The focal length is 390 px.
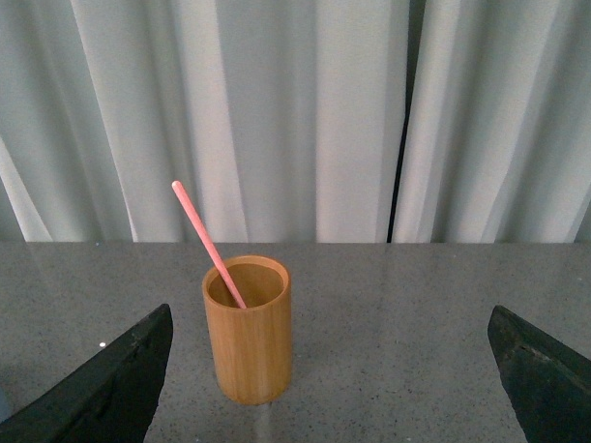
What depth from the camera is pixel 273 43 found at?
0.512 meters

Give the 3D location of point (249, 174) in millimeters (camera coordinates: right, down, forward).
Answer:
(-71, -71, 587)

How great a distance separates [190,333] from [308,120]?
34.2 centimetres

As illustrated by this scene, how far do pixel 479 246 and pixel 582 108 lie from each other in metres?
0.244

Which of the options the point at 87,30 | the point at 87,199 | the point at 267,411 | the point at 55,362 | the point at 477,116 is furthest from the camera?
the point at 87,199

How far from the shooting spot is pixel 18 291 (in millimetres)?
536

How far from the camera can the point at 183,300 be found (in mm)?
520

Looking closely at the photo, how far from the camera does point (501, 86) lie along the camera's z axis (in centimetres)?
53.8

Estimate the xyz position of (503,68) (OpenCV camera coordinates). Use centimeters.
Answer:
(28.3, -20.9, 52.7)

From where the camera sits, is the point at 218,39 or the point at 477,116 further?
the point at 477,116

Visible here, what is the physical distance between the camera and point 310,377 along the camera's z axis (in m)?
0.407

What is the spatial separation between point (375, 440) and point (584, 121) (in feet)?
1.746

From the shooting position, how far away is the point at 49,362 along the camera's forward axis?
42.8 centimetres

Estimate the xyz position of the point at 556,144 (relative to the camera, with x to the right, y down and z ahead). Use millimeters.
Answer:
(403, -119, 596)

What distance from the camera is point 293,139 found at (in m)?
0.591

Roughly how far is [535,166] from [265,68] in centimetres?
45.7

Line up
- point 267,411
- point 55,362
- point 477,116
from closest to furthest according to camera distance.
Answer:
point 267,411 < point 55,362 < point 477,116

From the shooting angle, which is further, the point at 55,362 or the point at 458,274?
the point at 458,274

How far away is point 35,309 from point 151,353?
53.4 centimetres

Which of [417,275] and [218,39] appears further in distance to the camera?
[417,275]

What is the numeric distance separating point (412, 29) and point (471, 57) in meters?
0.093

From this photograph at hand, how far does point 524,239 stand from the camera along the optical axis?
682mm

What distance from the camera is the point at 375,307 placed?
0.507 metres
